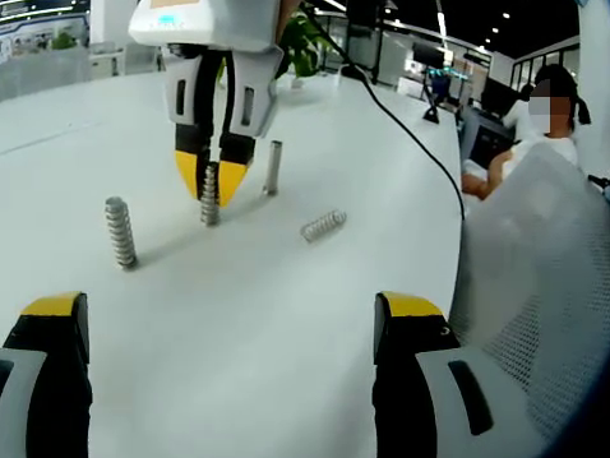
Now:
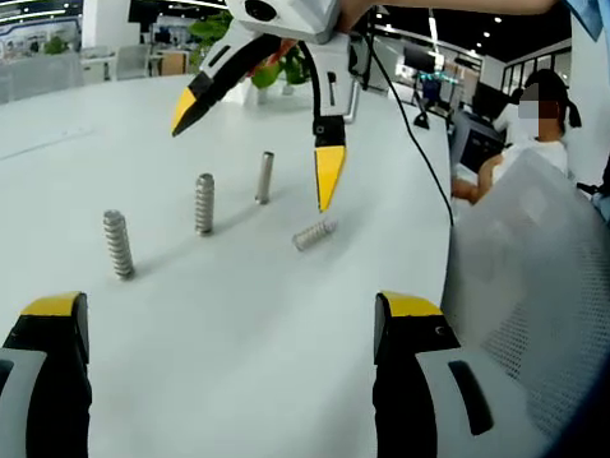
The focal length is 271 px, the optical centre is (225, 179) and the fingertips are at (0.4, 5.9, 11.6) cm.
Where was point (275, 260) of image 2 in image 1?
[280, 252]
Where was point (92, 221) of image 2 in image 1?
[96, 211]
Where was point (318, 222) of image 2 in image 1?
[327, 213]
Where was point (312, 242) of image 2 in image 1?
[321, 233]
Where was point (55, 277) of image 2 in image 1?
[56, 267]
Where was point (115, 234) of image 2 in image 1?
[117, 222]
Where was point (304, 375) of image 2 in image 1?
[308, 373]
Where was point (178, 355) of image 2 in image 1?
[180, 348]
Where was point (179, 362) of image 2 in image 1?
[181, 356]
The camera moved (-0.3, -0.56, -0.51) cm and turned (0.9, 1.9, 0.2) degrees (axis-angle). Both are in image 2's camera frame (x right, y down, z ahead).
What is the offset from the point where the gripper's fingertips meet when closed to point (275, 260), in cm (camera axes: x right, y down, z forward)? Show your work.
In image 1: (280, 252)
Lens distortion: small
With the camera's turn undone = (280, 252) rotated by (-0.9, -1.9, -0.2) degrees = (271, 256)
Disparity in x = 271 - 275 = -4 px, too small to triangulate
Estimated depth ≈ 22.1 cm
Right of the camera ≈ 4.2 cm
Down from the camera ≈ 6.9 cm
From the fingertips = (right, down, depth) - fingertips = (4.2, 6.9, 22.1) - (0.4, 5.9, 11.6) = (3.8, 1.0, 10.5) cm
Would the fingertips close on that exact spot? no
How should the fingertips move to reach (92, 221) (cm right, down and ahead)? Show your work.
In image 1: (96, 211)
Lens distortion: too large to triangulate
Estimated depth ≈ 24.6 cm
Right of the camera ≈ -13.3 cm
Down from the camera ≈ 4.2 cm
From the fingertips = (right, down, depth) - fingertips = (-13.3, 4.2, 24.6) - (0.4, 5.9, 11.6) = (-13.7, -1.7, 13.0) cm
Would the fingertips close on that exact spot? no
